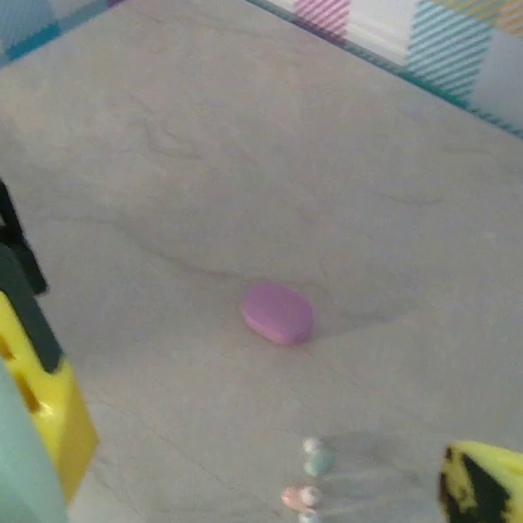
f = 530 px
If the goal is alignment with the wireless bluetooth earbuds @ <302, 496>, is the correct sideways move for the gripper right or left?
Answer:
right
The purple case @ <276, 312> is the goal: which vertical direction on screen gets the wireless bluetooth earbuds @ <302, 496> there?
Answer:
up
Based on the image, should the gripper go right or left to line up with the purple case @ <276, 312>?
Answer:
right
